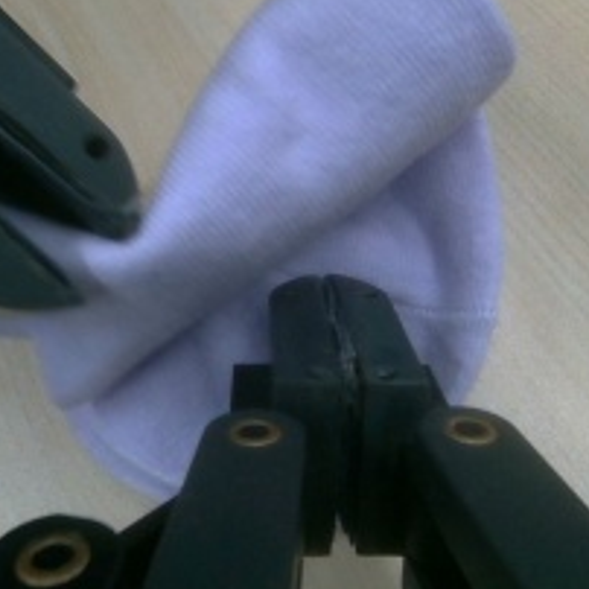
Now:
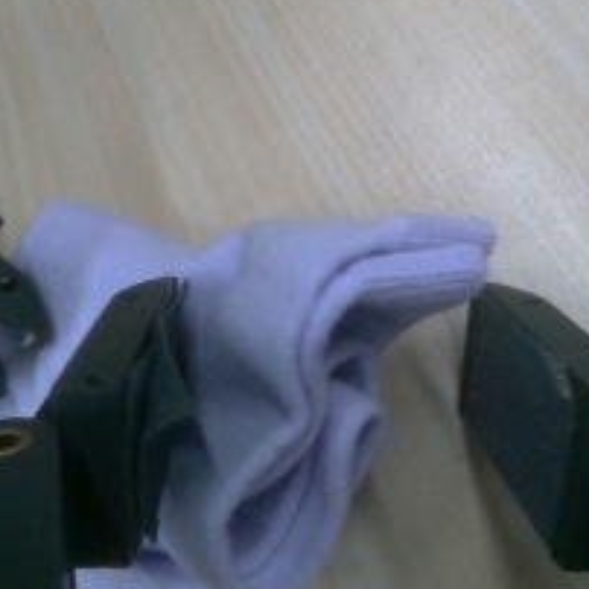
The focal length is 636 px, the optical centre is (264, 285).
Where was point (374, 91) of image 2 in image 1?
hidden
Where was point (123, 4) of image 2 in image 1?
out of view
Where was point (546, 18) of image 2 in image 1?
out of view
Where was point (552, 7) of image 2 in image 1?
out of view
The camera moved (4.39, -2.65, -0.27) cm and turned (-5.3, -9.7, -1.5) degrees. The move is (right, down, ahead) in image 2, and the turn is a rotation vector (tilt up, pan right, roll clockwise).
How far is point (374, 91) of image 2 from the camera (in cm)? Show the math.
Same point in image 1: hidden, so can't triangulate
Depth by eye ~ 13.3 cm
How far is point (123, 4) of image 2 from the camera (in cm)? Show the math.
Same point in image 1: out of view, so can't triangulate
Depth by eye ~ 16.2 cm
